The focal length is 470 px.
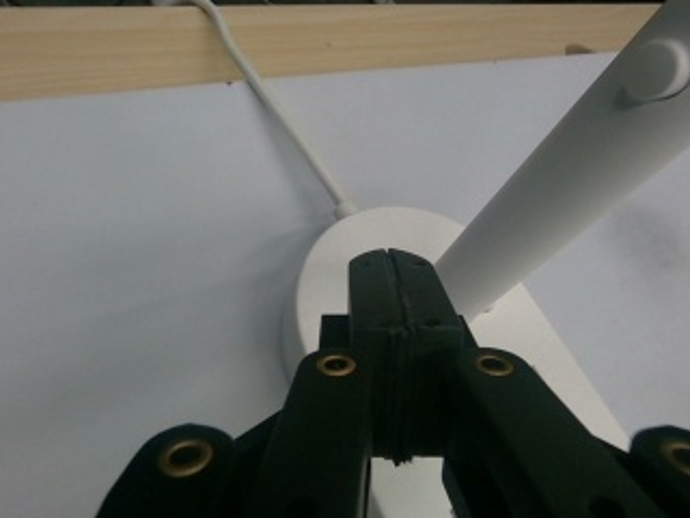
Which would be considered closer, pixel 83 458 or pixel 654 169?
pixel 654 169

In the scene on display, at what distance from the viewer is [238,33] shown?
11.97 inches

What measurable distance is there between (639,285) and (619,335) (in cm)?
4.2

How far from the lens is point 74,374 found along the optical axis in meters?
0.15

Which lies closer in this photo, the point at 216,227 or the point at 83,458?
the point at 83,458

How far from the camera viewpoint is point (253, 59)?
29.6 cm

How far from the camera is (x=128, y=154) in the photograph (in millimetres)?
205

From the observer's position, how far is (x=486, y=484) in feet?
0.21

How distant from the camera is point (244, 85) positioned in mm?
249

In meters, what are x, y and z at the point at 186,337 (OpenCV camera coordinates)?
(-0.059, 0.029, 0.172)

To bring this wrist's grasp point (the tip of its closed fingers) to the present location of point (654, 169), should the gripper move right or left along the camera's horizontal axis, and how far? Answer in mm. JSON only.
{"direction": "right", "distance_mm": 52}

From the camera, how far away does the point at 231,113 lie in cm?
23.6

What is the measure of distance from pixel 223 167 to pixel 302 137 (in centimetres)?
4.2

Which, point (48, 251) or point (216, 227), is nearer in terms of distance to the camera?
point (48, 251)

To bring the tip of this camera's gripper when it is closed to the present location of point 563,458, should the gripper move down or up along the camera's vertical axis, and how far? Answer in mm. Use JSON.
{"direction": "down", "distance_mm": 16}

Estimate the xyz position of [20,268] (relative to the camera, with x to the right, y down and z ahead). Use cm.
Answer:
(-11.8, 0.4, 16.7)

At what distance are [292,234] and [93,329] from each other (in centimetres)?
8.7

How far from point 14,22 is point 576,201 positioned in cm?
29.9

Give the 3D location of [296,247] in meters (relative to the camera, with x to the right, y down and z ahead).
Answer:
(-0.022, -0.005, 0.207)

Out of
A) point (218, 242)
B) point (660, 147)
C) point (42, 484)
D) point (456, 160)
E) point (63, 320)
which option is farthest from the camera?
point (456, 160)

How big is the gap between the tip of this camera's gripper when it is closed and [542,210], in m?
0.04

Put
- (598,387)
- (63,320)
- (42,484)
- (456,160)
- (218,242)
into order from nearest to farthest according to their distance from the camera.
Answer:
(42,484), (63,320), (218,242), (598,387), (456,160)

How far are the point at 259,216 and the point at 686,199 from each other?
0.30 metres

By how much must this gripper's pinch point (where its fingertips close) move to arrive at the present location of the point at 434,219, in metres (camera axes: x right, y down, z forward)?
(0.028, -0.023, 0.085)

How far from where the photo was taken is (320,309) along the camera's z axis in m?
0.16

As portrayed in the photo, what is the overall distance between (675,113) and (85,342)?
0.18m

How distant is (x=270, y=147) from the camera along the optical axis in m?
0.23
